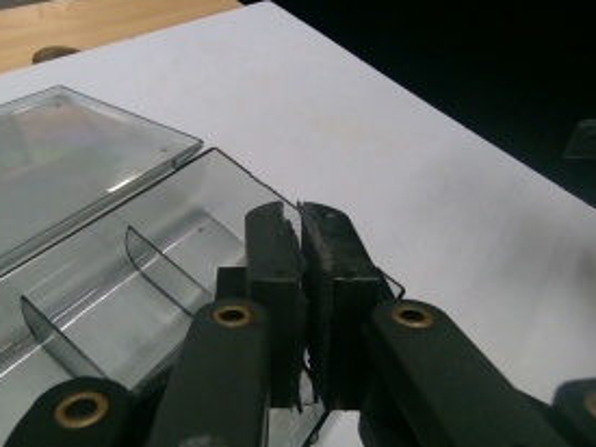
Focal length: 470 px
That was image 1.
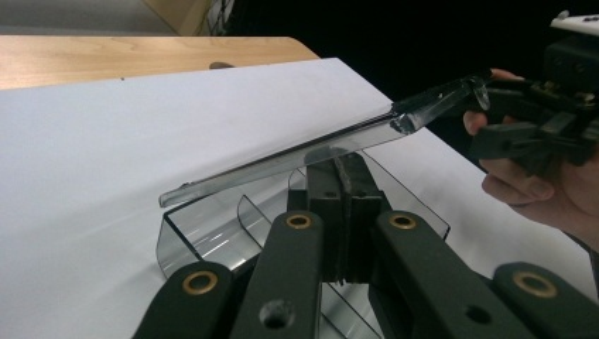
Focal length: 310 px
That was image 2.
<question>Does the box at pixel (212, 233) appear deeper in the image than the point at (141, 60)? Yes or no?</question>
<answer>No</answer>
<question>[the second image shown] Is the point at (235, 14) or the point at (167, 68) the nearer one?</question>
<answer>The point at (167, 68)</answer>
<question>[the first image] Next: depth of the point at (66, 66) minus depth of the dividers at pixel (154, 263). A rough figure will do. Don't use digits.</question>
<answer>Ten centimetres</answer>
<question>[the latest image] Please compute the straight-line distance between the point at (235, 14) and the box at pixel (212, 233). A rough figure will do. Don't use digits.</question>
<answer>One hundred forty-four centimetres</answer>
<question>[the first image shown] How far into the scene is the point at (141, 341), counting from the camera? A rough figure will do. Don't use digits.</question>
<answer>Twenty-one centimetres</answer>
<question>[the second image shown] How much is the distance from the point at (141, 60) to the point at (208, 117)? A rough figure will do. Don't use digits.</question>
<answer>Thirteen centimetres</answer>
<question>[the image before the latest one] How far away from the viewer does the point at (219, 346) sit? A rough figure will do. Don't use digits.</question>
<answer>Seven centimetres</answer>
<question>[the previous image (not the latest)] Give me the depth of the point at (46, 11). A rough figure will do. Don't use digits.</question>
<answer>Thirty-nine centimetres</answer>
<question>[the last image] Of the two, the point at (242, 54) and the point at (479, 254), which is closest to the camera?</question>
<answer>The point at (479, 254)</answer>
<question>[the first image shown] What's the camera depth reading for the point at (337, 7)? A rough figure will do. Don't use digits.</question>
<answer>Eighty-nine centimetres</answer>
